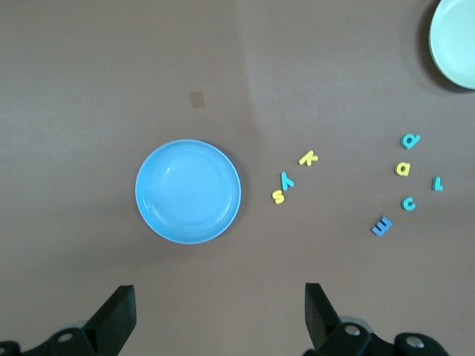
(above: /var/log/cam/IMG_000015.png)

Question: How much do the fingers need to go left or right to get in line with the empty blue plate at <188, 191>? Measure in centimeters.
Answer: left 9.1 cm

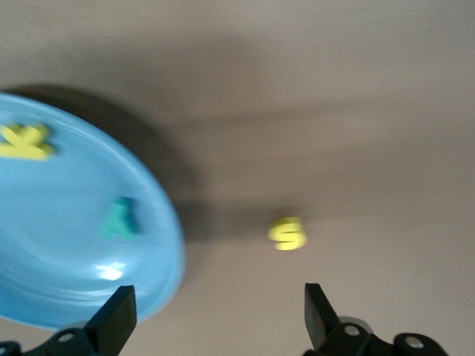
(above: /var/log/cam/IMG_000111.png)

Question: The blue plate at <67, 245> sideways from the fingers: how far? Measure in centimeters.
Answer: left 12.6 cm

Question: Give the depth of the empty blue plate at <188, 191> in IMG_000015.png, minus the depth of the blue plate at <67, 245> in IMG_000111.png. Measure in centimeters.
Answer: 33.5 cm

